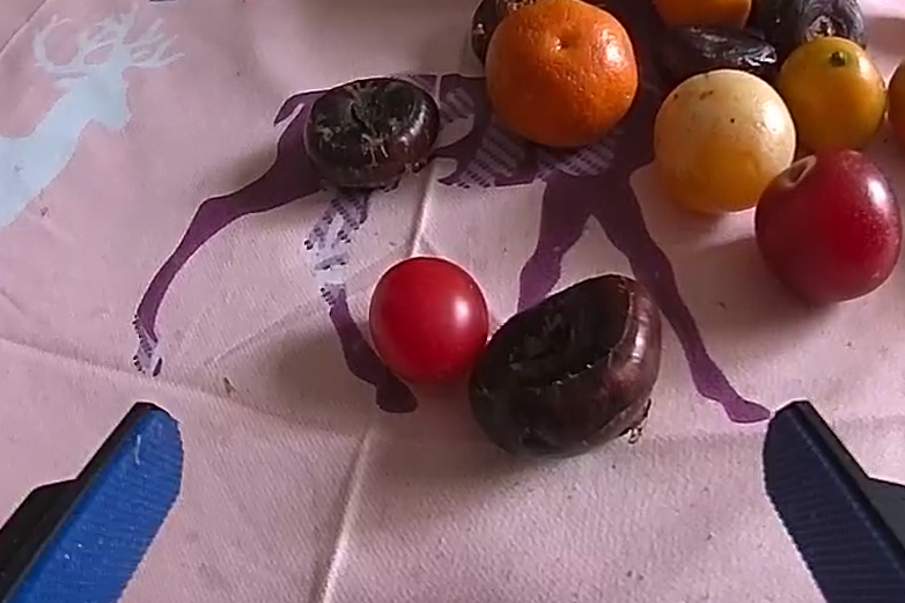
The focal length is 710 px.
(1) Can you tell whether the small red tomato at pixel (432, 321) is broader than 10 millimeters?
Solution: yes
